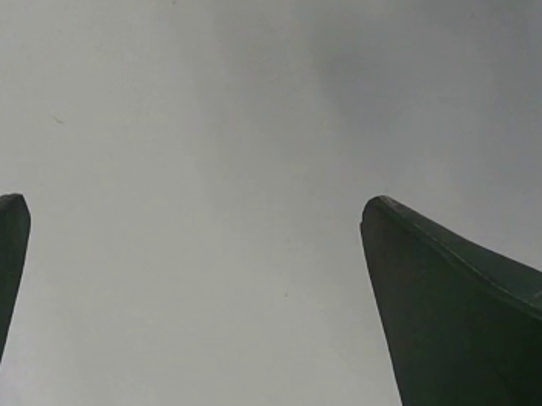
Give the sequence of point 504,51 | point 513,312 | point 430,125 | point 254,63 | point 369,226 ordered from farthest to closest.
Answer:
point 254,63, point 430,125, point 504,51, point 369,226, point 513,312

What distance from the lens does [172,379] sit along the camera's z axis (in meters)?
0.360

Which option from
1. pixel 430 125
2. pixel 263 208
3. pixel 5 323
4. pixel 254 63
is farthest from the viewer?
pixel 263 208

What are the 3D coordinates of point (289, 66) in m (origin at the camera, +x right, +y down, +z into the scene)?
(0.008, -0.058, 0.257)

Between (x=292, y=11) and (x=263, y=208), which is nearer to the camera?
(x=292, y=11)

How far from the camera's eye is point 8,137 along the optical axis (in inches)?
15.04

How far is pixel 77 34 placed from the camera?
31.9 cm

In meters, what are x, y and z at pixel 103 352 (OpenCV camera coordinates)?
(-0.109, 0.097, 0.392)

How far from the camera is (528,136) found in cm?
21.7

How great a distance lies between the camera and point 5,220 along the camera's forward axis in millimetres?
129

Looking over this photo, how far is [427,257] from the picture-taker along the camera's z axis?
0.369ft

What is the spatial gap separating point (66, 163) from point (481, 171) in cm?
23.8

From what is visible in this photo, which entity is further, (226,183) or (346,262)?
(226,183)

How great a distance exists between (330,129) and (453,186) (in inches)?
2.11

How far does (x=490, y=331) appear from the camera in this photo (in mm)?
90

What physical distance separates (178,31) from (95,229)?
14.1 cm

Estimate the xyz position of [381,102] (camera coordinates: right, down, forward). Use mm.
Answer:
(43, -40, 240)

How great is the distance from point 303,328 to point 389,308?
0.164 meters

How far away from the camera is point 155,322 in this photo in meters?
0.353

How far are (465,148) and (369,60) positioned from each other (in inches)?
1.93

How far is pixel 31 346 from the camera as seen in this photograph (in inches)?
17.34

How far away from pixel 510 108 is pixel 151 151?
177mm
